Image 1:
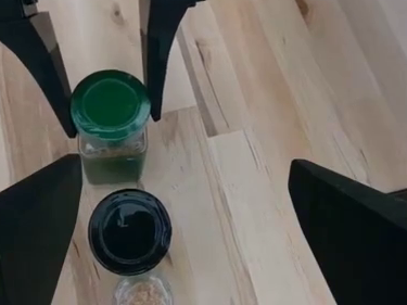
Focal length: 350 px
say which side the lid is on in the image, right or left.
Left.
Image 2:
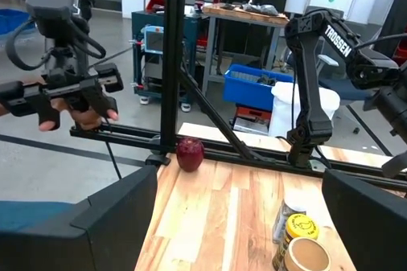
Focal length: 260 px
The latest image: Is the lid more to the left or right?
Right.
